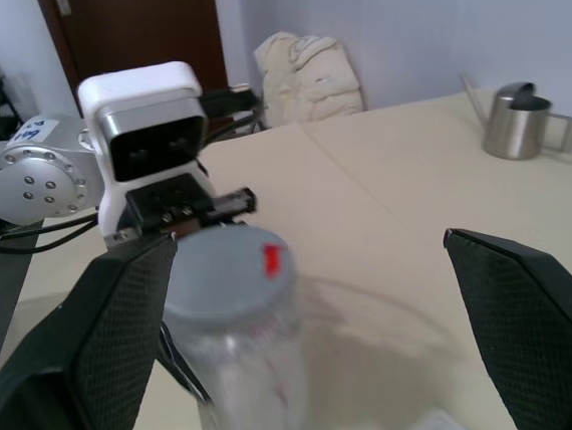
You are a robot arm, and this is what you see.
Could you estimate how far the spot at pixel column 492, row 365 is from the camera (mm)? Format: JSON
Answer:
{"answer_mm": 82}
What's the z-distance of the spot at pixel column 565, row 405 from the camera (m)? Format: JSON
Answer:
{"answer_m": 0.062}
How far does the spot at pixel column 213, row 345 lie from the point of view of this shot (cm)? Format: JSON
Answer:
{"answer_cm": 12.7}
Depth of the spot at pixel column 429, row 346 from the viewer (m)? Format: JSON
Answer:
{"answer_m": 0.305}
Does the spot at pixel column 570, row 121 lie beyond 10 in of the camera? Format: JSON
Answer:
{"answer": true}
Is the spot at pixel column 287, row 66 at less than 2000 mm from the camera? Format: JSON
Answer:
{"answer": true}
